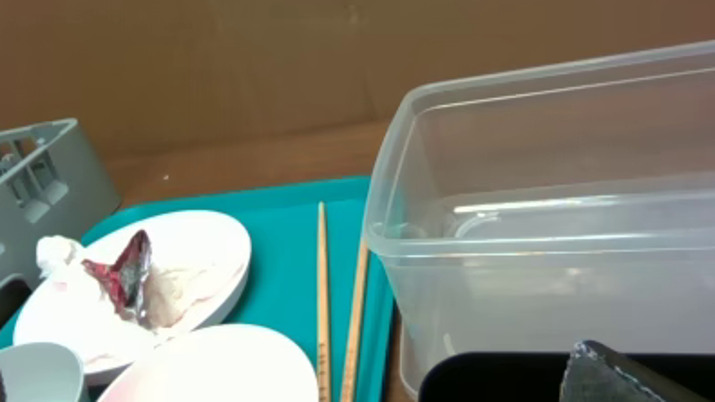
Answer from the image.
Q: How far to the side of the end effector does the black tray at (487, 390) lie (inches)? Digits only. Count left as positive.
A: -3.7
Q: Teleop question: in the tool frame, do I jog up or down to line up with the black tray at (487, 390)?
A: down
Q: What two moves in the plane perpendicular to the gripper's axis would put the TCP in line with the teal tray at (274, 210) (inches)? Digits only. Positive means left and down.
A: 0.3, 7.4
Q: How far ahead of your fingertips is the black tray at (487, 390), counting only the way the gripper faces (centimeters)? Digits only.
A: 12.6
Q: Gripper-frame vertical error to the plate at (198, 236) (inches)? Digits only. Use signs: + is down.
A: 7.7
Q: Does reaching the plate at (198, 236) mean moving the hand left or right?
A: left
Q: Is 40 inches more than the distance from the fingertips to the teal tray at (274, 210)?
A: yes
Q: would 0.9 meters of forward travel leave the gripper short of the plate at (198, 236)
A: no
